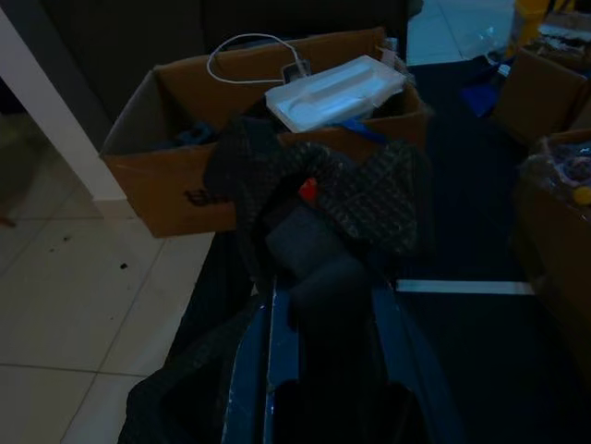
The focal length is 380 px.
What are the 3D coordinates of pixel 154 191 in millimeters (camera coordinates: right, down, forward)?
(-203, -37, 547)

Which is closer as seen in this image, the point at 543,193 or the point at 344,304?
the point at 344,304

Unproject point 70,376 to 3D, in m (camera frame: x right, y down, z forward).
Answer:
(-0.562, 0.400, 0.942)

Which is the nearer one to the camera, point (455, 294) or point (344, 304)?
point (344, 304)

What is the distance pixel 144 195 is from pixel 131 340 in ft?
1.901

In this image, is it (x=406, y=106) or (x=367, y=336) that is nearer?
(x=367, y=336)

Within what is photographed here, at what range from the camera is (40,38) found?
0.960m

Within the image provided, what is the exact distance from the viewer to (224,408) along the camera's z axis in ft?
0.202

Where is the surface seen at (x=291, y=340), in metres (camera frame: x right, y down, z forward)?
(-0.001, 0.023, 0.070)

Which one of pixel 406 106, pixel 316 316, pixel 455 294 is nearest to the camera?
pixel 316 316

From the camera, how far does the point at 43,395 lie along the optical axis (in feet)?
3.042

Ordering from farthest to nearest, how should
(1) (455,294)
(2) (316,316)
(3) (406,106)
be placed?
(1) (455,294) → (3) (406,106) → (2) (316,316)

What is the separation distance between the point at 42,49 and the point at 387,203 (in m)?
1.189

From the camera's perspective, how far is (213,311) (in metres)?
0.967

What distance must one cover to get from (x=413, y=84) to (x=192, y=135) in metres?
0.361

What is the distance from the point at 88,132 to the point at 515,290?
1.218 m

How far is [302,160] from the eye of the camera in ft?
0.281

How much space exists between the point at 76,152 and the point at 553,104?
1.390 meters

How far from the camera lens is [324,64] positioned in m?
0.699

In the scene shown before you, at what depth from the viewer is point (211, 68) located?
2.293 feet

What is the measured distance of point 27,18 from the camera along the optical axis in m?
0.929

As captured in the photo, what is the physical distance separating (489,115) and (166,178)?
4.049 feet

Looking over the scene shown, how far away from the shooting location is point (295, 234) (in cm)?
8.2
